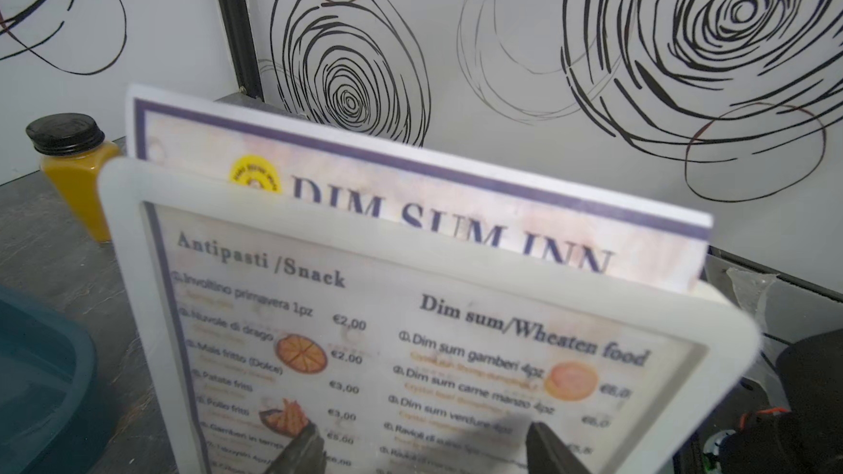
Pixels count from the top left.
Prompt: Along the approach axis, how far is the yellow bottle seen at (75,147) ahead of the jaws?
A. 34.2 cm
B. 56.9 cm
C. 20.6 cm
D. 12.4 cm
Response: C. 20.6 cm

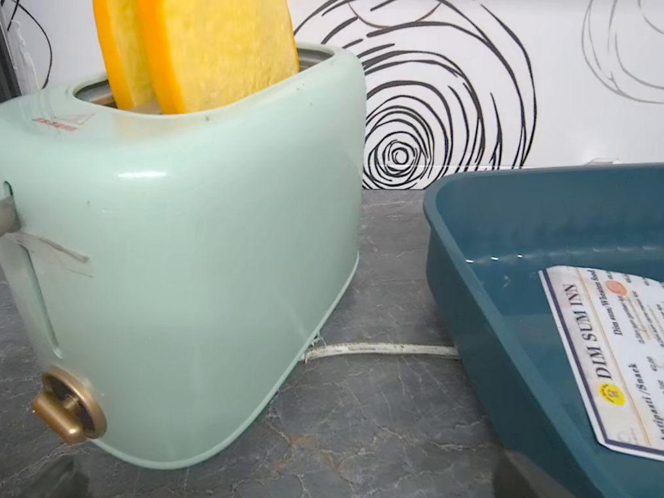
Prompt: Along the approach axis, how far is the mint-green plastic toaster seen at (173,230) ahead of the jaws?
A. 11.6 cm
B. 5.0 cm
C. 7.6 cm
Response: C. 7.6 cm

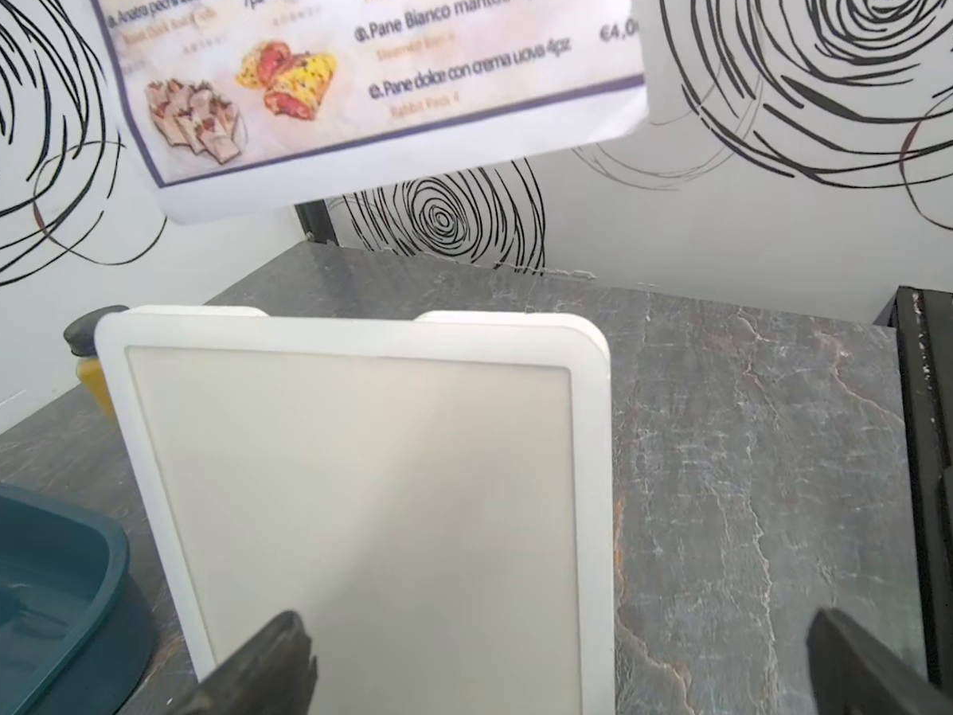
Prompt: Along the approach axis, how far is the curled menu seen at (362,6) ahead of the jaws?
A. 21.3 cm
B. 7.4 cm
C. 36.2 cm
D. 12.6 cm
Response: B. 7.4 cm

